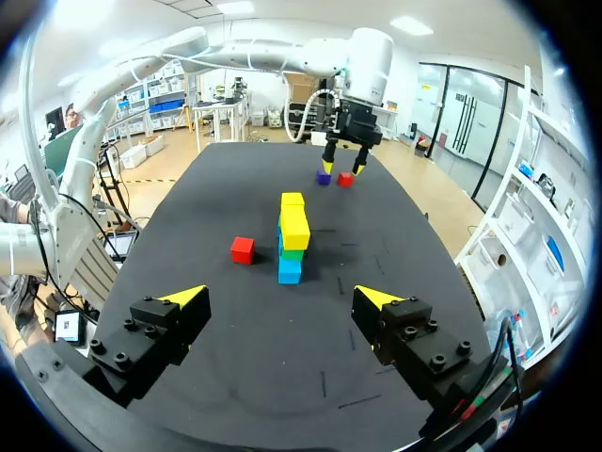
whats closer to the camera the spot at (155, 114) or the spot at (325, 141)
Comparing the spot at (155, 114) with the spot at (325, 141), the nearer to the camera is the spot at (325, 141).
Can you tell how far the spot at (261, 102) is from the camera?
Along the camera's viewing axis, the spot at (261, 102) is 3.71 m out.
Please tell me the depth of the spot at (336, 376) as seen from the camera.
The spot at (336, 376) lies at roughly 0.18 m from the camera.
Guess how far the spot at (422, 149) is from the lens.
In camera coordinates, the spot at (422, 149) has a depth of 3.51 m.
Find the depth of the spot at (270, 136).
The spot at (270, 136) lies at roughly 3.30 m from the camera.
What is the distance between the camera and the spot at (131, 131)?
The camera's distance to the spot at (131, 131) comes out to 3.32 m.
